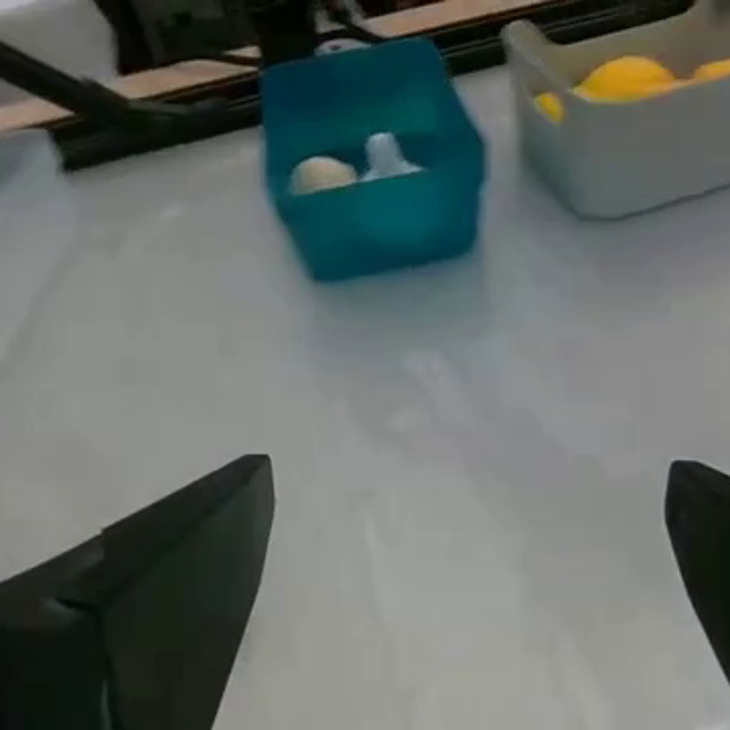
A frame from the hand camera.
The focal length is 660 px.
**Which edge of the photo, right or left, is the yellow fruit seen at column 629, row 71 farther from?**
left

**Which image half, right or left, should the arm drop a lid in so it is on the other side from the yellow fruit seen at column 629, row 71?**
left

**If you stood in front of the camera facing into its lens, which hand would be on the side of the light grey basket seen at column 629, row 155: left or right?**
left

